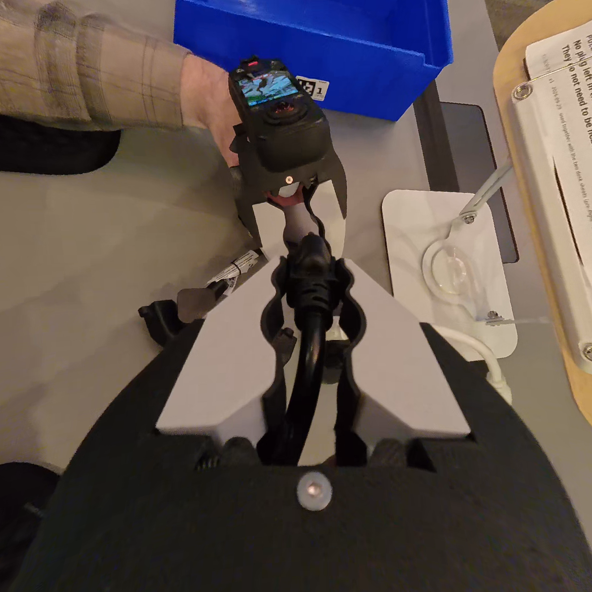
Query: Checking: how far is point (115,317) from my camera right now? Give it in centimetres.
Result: 29.9
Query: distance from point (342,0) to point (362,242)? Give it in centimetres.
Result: 36.9
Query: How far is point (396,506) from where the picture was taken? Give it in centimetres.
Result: 4.7
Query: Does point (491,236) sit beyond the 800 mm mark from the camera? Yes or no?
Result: No.
